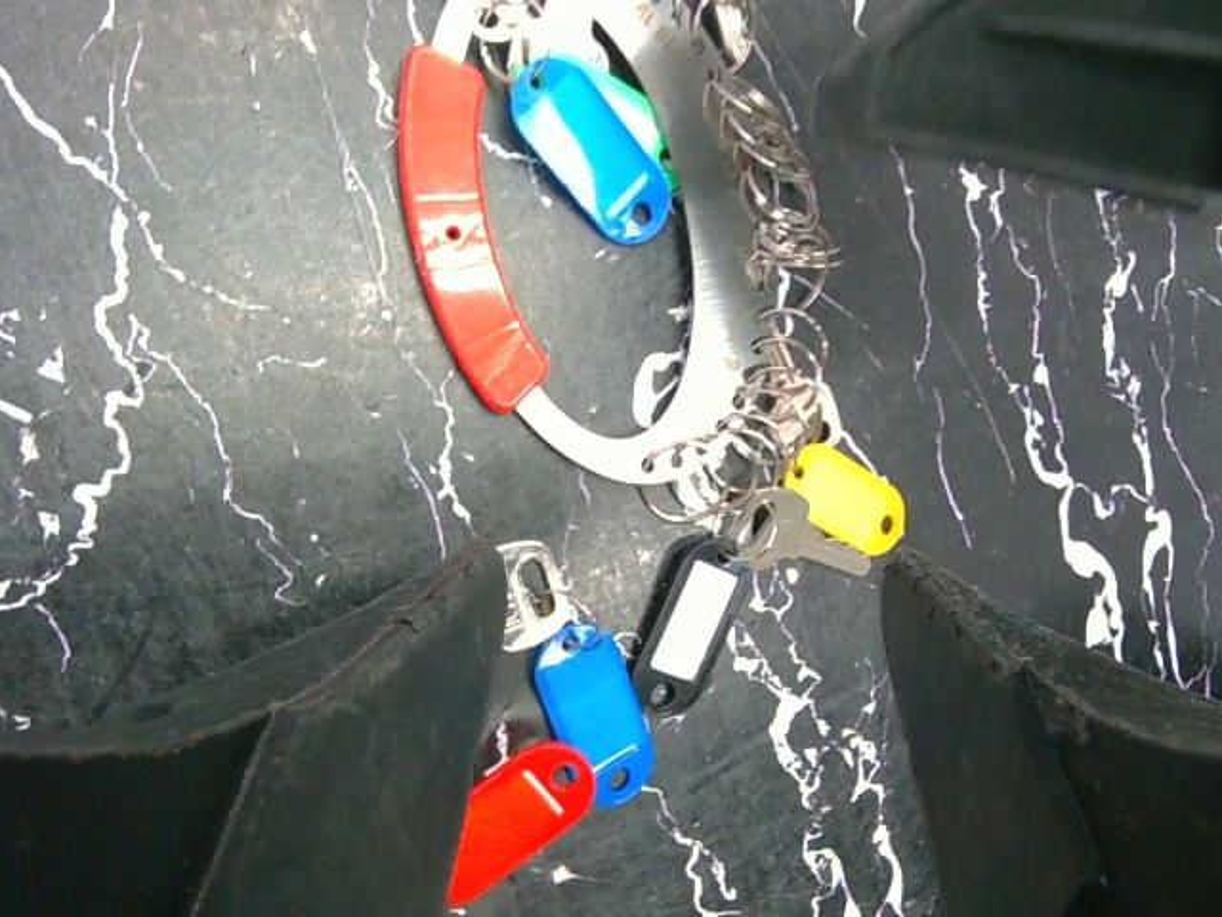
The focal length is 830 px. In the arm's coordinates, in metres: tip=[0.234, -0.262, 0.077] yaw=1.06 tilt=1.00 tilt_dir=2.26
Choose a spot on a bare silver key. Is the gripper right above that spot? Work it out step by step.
Bare silver key: pixel (541, 610)
Going straight down, the gripper lands at: (565, 543)
Error right in the picture ≈ -0.007 m
Error up in the picture ≈ -0.016 m
Picture right, in the arm's axes = (cos(yaw), sin(yaw)) = (cos(1.06), sin(1.06)) = (0.489, 0.872)
Picture up, in the arm's axes = (-sin(yaw), cos(yaw)) = (-0.872, 0.489)
Move = error right × picture right + error up × picture up = -0.007 × (0.489, 0.872) + (-0.016) × (-0.872, 0.489) = (0.011, -0.014) m
Target = tip + move = (0.234, -0.262) + (0.011, -0.014) = (0.245, -0.276) m
Length of the move = √(0.011² + (-0.014)²) = 0.018 m
Lined up (within 0.02 m)? 0.018 < 0.02, so yes
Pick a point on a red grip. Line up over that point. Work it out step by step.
Red grip: pixel (501, 358)
Going straight down, the gripper lands at: (565, 543)
Error right in the picture ≈ -0.018 m
Error up in the picture ≈ 0.043 m
Picture right, in the arm's axes = (cos(yaw), sin(yaw)) = (cos(1.06), sin(1.06)) = (0.489, 0.872)
Picture up, in the arm's axes = (-sin(yaw), cos(yaw)) = (-0.872, 0.489)
Move = error right × picture right + error up × picture up = -0.018 × (0.489, 0.872) + 0.043 × (-0.872, 0.489) = (-0.046, 0.005) m
Target = tip + move = (0.234, -0.262) + (-0.046, 0.005) = (0.188, -0.257) m
Length of the move = √((-0.046)² + 0.005²) = 0.046 m
Already lined up (within 0.02 m)? 0.046 ≥ 0.02, so no
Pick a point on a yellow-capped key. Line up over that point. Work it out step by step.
Yellow-capped key: pixel (856, 505)
Going straight down, the gripper lands at: (565, 543)
Error right in the picture ≈ 0.087 m
Error up in the picture ≈ 0.009 m
Picture right, in the arm's axes = (cos(yaw), sin(yaw)) = (cos(1.06), sin(1.06)) = (0.489, 0.872)
Picture up, in the arm's axes = (-sin(yaw), cos(yaw)) = (-0.872, 0.489)
Move = error right × picture right + error up × picture up = 0.087 × (0.489, 0.872) + 0.009 × (-0.872, 0.489) = (0.035, 0.080) m
Target = tip + move = (0.234, -0.262) + (0.035, 0.080) = (0.269, -0.182) m
Length of the move = √(0.035² + 0.080²) = 0.087 m
Already lined up (within 0.02 m)? 0.087 ≥ 0.02, so no
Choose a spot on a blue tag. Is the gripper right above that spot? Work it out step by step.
Blue tag: pixel (579, 669)
Going straight down, the gripper lands at: (565, 543)
Error right in the picture ≈ 0.002 m
Error up in the picture ≈ -0.031 m
Picture right, in the arm's axes = (cos(yaw), sin(yaw)) = (cos(1.06), sin(1.06)) = (0.489, 0.872)
Picture up, in the arm's axes = (-sin(yaw), cos(yaw)) = (-0.872, 0.489)
Move = error right × picture right + error up × picture up = 0.002 × (0.489, 0.872) + (-0.031) × (-0.872, 0.489) = (0.028, -0.013) m
Target = tip + move = (0.234, -0.262) + (0.028, -0.013) = (0.262, -0.275) m
Length of the move = √(0.028² + (-0.013)²) = 0.031 m
Lined up (within 0.02 m)? 0.031 ≥ 0.02, so no
